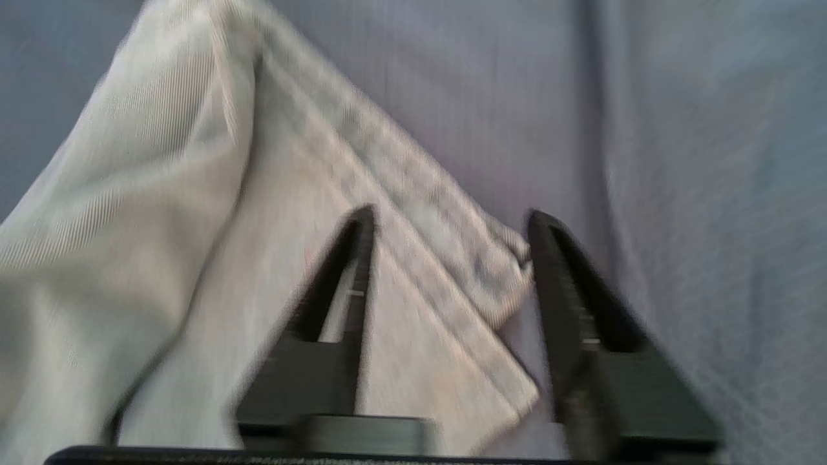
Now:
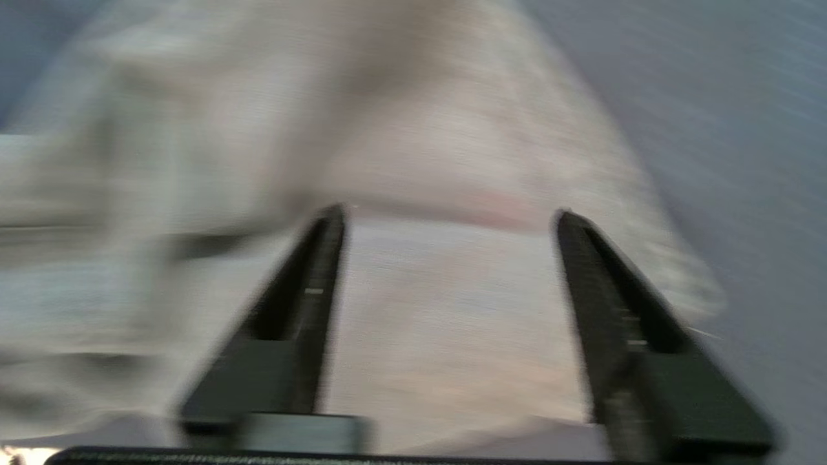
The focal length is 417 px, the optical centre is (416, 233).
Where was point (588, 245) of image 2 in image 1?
on the gripper
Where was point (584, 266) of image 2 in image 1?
on the gripper
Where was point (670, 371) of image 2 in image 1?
on the gripper
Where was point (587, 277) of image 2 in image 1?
on the gripper
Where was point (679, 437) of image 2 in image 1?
on the gripper
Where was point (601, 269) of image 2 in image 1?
on the gripper
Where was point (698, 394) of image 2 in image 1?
on the gripper
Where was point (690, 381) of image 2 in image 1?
on the gripper
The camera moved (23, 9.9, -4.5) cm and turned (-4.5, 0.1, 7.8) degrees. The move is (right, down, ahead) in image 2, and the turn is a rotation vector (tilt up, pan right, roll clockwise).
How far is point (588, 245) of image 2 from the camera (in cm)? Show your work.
In image 1: it moves with the camera, so can't triangulate
Depth by eye ≈ 10.8 cm
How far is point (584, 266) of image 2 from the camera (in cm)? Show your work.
In image 1: it moves with the camera, so can't triangulate
Depth by eye ≈ 10.3 cm
